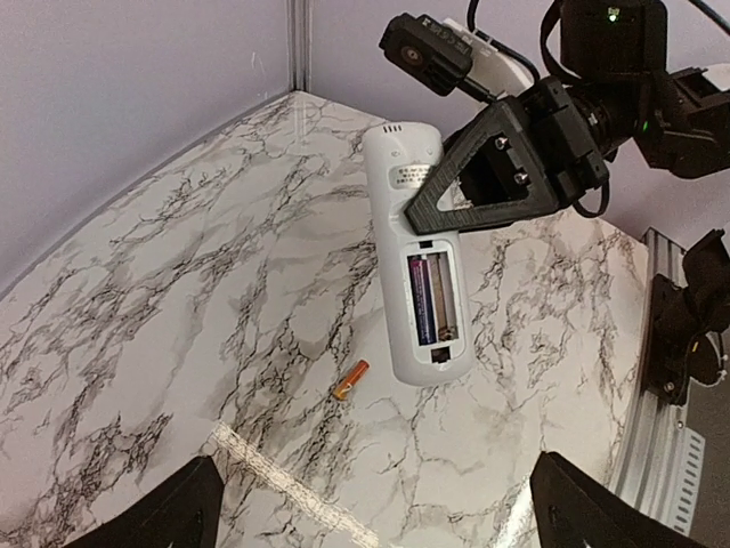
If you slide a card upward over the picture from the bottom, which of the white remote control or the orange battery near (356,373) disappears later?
the white remote control
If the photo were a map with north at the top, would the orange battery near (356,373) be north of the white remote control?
no
